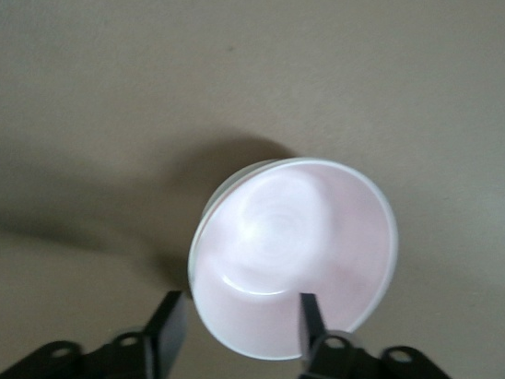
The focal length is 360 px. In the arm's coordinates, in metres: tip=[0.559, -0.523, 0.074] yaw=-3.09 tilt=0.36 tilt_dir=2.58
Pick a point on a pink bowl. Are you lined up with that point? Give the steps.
Pink bowl: pixel (293, 258)
Spot straight below the gripper: (221, 275)
Error right in the picture ≈ 0.049 m
Error up in the picture ≈ -0.004 m
Picture right, in the arm's axes = (cos(yaw), sin(yaw)) = (cos(-3.09), sin(-3.09)) = (-0.999, -0.052)
Picture up, in the arm's axes = (-sin(yaw), cos(yaw)) = (0.052, -0.999)
Move = error right · picture right + error up · picture up = 0.049 · (-0.999, -0.052) + (-0.004) · (0.052, -0.999) = (-0.049, 0.001) m
Goal = tip + move = (0.559, -0.523) + (-0.049, 0.001) = (0.510, -0.522) m
Distance to move = √((-0.049)² + 0.001²) = 0.049 m
Lined up (within 0.02 m)? 0.049 ≥ 0.02, so no
